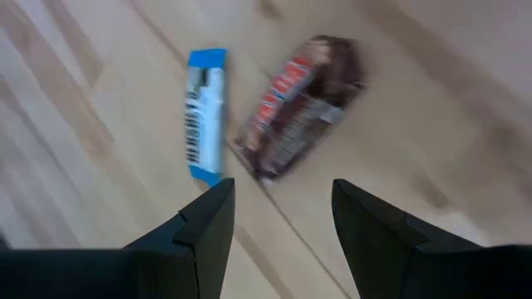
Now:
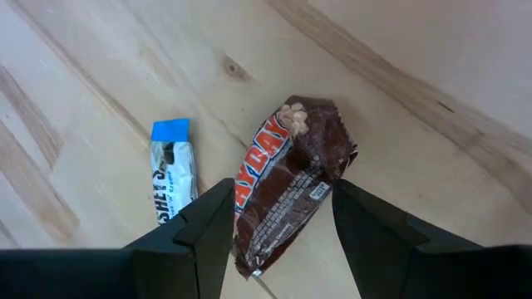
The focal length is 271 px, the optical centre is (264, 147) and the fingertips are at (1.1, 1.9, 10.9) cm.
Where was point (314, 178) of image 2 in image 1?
[328, 104]
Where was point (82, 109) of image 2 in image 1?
[126, 35]
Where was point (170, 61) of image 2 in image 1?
out of view
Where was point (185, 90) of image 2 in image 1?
[224, 24]
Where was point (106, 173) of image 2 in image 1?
[143, 94]
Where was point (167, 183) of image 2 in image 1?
[200, 103]
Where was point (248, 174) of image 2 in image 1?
[274, 97]
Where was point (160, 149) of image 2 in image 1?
[197, 74]
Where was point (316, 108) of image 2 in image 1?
[340, 45]
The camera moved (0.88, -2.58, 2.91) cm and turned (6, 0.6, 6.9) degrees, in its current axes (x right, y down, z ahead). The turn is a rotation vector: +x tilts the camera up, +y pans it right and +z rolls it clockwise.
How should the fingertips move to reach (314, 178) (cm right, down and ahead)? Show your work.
In image 1: (328, 104)
Lens distortion: small
Corrected for the turn = (328, 104) rotated by (-6, -0.6, -6.9) degrees = (320, 126)
Shift in y = 126 - 178 = -52 px
Pixels from centre = 126 - 147 = -21 px
Depth = (focal length · move down - pixels from centre · move ahead) / shift = (271 · (-2.58) - (-21) · 2.91) / (-52) = (-699.18 - (-61.11)) / (-52) = -638.07 / (-52) = 12.3 cm
Right of the camera = (x - centre x) · depth / focal length = (314 - 264) · 12.3 / 271 = 2.3 cm
Down from the camera = (y - centre y) · depth / focal length = (178 - 147) · 12.3 / 271 = 1.4 cm
From the fingertips = (right, down, depth) - fingertips = (2.3, 1.4, 12.3) - (1.1, 1.9, 10.9) = (1.2, -0.5, 1.4) cm
Between the fingers? maybe
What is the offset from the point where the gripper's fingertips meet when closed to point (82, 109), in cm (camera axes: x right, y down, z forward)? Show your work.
In image 1: (126, 35)
Lens distortion: small
Corrected for the turn = (126, 35) rotated by (-6, -0.6, -6.9) degrees = (117, 83)
Shift in x = 117 - 82 = 35 px
Pixels from centre = 117 - 264 = -147 px
Depth = (focal length · move right - pixels from centre · move ahead) / shift = (271 · 0.88 - (-147) · 2.91) / 35 = (238.48 - (-427.77)) / 35 = 666.25 / 35 = 19.0 cm
Right of the camera = (x - centre x) · depth / focal length = (82 - 264) · 19.0 / 271 = -12.8 cm
Down from the camera = (y - centre y) · depth / focal length = (109 - 147) · 19.0 / 271 = -2.7 cm
From the fingertips = (right, down, depth) - fingertips = (-12.8, -2.7, 19.0) - (1.1, 1.9, 10.9) = (-13.9, -4.6, 8.1) cm
Between the fingers? no
